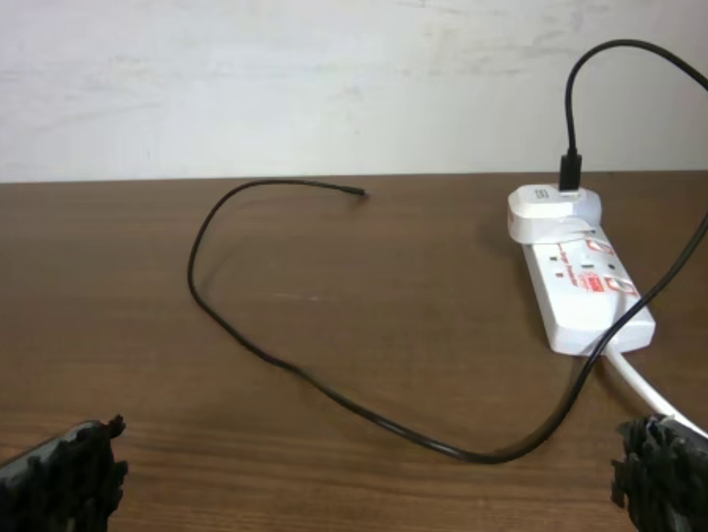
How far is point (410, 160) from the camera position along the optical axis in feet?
1.963

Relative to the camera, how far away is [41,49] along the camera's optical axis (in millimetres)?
586

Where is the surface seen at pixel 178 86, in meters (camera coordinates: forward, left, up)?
(0.588, 0.200, 0.206)

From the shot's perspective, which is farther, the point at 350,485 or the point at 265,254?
the point at 265,254

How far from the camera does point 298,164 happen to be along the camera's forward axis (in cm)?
62.1

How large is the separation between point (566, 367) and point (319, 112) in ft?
1.290

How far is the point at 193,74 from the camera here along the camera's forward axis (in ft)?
1.901

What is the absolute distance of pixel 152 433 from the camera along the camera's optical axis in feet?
1.013

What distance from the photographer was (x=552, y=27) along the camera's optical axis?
0.504 m

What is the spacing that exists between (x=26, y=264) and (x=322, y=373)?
34.4 cm

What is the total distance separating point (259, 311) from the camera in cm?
40.2

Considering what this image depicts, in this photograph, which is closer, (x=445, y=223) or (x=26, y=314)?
(x=26, y=314)

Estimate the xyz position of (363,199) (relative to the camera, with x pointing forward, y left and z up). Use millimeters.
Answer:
(557, -11, 72)

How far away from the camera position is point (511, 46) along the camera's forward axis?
519 millimetres

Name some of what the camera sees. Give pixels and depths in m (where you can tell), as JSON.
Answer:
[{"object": "cable", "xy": [336, 393]}, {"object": "socket", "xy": [581, 280], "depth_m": 0.359}]

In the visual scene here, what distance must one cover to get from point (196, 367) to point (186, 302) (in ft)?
0.276

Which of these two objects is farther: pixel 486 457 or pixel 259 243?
pixel 259 243

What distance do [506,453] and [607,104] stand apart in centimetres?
42.0
